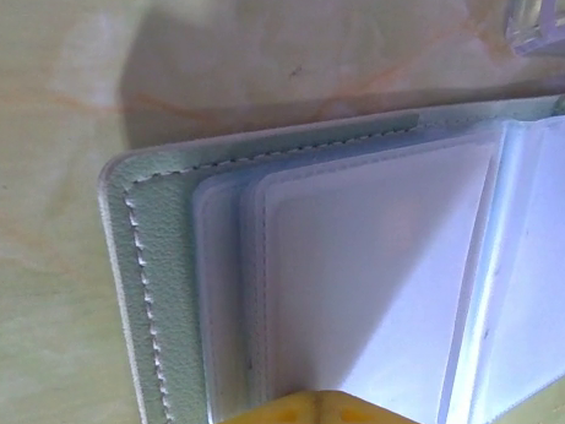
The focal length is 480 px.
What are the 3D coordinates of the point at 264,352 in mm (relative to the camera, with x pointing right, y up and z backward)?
(-3, -24, -82)

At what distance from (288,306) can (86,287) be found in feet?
0.104

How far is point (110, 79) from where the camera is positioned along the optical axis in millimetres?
65

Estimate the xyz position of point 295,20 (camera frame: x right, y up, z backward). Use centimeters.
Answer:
(0.2, 3.0, -7.6)

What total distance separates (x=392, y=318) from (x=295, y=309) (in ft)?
0.083

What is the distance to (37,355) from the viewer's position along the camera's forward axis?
0.072m

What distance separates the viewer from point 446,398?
0.121 m

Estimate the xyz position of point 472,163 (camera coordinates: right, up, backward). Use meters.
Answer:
(0.038, 0.010, -0.094)

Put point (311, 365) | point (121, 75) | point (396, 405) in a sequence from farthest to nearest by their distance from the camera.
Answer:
1. point (396, 405)
2. point (311, 365)
3. point (121, 75)

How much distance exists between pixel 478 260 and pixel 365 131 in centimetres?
4.5

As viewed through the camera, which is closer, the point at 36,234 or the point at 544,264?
the point at 36,234

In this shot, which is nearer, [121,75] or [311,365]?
[121,75]

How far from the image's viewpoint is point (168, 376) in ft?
0.264

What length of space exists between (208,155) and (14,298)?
3.4cm

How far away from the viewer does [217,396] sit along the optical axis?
0.276 feet

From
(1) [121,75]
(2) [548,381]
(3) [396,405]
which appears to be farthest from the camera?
(2) [548,381]

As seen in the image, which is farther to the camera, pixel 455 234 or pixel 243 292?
pixel 455 234

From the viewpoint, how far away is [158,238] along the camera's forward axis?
0.071 meters

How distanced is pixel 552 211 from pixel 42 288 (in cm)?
11.5

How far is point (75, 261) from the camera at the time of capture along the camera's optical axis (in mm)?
71

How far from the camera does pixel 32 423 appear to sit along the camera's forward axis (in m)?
0.076

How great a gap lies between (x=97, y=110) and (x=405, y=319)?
7.0 centimetres

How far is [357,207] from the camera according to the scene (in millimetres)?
81
